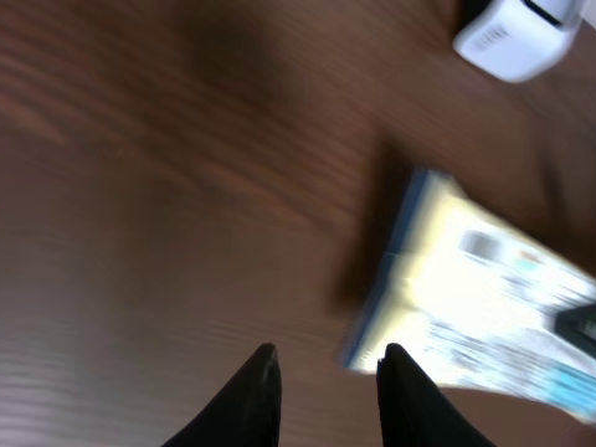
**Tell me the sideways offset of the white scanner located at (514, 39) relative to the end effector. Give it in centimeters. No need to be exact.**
Right: 16cm

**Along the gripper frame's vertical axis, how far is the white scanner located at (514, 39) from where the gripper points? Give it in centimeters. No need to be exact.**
Up: 6cm

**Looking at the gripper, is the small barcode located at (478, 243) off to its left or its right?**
Right

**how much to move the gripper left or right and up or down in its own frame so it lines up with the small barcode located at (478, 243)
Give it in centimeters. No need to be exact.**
Right: 10cm, down: 6cm

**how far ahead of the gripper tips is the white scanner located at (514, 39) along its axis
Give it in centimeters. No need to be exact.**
About 31cm

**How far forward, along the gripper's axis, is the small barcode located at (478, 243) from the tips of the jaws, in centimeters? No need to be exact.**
About 16cm

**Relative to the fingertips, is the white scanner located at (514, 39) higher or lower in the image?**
Higher

